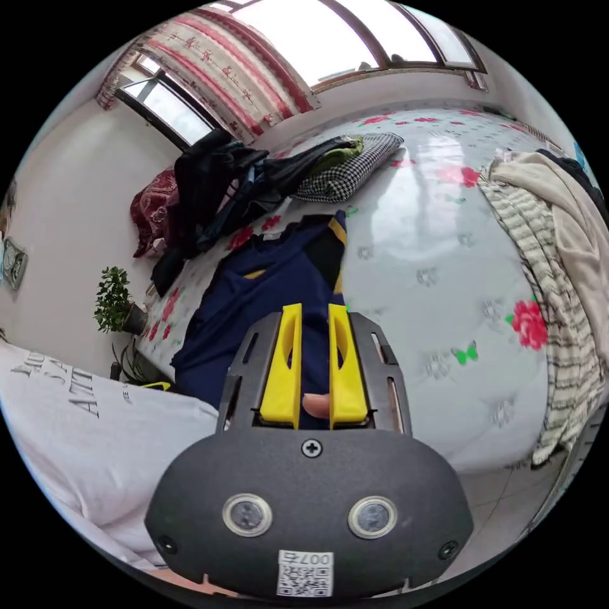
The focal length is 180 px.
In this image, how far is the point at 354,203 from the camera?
0.544 metres

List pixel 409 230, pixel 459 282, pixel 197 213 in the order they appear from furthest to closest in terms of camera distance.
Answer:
pixel 197 213, pixel 409 230, pixel 459 282

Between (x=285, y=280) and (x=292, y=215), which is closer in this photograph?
(x=285, y=280)

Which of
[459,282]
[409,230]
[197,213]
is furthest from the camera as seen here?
[197,213]

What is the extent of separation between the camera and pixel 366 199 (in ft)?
1.726

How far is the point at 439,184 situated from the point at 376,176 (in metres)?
0.261

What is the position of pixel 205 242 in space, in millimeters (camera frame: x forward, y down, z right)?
(1028, -445, -660)

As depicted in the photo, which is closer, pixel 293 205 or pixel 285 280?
pixel 285 280

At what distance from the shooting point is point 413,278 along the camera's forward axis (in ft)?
1.113

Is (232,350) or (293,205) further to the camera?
(293,205)

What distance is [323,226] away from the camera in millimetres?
547

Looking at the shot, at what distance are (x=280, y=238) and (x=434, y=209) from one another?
535 mm

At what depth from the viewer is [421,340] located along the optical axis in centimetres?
28.4

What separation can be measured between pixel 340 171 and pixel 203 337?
0.754 m

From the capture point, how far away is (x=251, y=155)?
2.234 feet

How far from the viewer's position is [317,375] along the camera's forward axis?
34.1cm

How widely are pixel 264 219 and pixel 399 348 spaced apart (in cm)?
84.3

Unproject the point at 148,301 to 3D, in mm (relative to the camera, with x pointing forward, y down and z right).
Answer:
(1501, -97, -1711)

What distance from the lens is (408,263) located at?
359mm

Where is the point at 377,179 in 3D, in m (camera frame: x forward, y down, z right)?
(0.553, -0.508, 0.281)

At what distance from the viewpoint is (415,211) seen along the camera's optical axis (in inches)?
16.05

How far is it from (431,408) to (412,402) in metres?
0.035

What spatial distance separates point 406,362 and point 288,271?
1.286 ft
